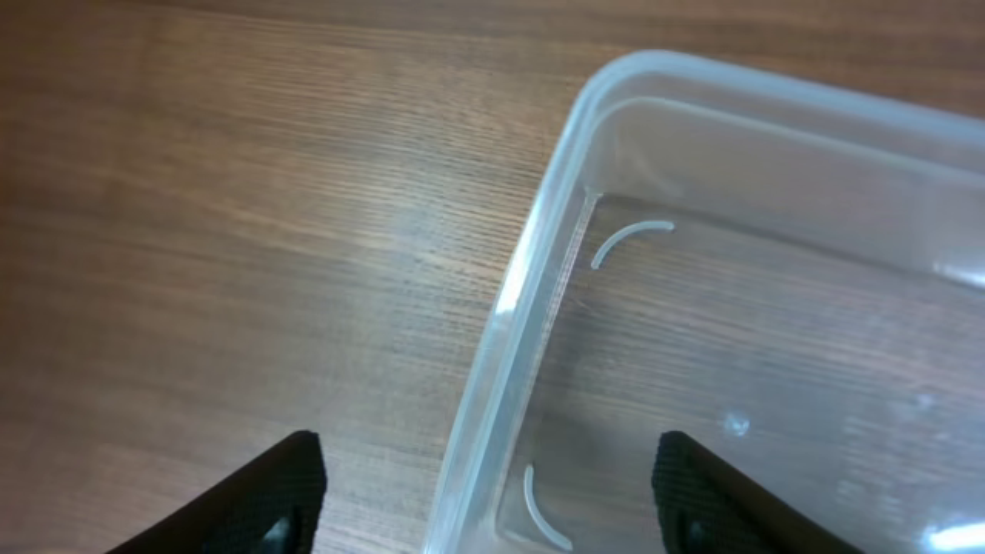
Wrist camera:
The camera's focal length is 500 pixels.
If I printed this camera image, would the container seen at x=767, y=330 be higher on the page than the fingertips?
yes

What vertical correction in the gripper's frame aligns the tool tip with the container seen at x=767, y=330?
4.0 centimeters down

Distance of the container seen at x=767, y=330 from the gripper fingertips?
16.3 centimeters

